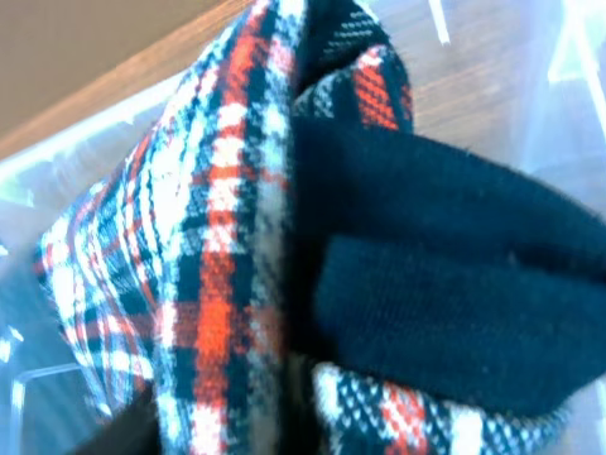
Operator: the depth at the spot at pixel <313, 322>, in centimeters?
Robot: 6.3 cm
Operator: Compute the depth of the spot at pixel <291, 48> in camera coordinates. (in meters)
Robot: 0.065 m
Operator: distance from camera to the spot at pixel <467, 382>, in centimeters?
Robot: 5.9 cm
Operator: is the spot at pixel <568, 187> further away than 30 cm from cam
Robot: no
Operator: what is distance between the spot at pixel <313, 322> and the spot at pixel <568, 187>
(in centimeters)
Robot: 19.1 cm
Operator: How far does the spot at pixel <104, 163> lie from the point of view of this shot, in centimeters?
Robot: 16.8 cm
